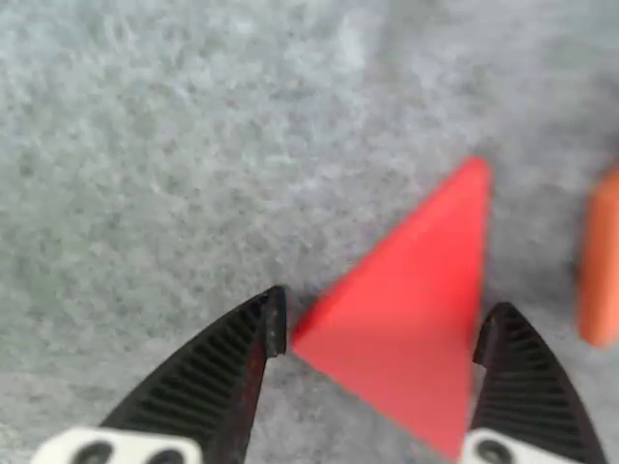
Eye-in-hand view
Prompt: What's the range from the camera to the red triangle at (416,337)? In inches, please.
Response: The distance from the camera to the red triangle at (416,337) is 4.6 inches.

Prompt: Estimate depth: the point at (235,368). In inches, please.
Response: As far as I can tell, the point at (235,368) is 3.7 inches from the camera.

Prompt: The point at (87,29) is how far from the point at (382,333)? In inches, please.
Response: The estimated distance from the point at (87,29) to the point at (382,333) is 3.9 inches.

Prompt: Hey, which is nearer the camera, the point at (87,29) or the point at (359,254)?
Response: When the point at (87,29) and the point at (359,254) are compared by distance to the camera, the closer is the point at (87,29).

Prompt: please estimate depth for the point at (366,242)
In inches, please.
Response: The z-distance from the camera to the point at (366,242) is 4.6 inches.

Prompt: What is the distance between the camera and the point at (382,333)? In inches, please.
Response: The point at (382,333) sits 4.6 inches from the camera.

Prompt: How far into the scene is the point at (257,289), counting from the camera? In inches, please.
Response: The distance from the camera to the point at (257,289) is 4.8 inches.

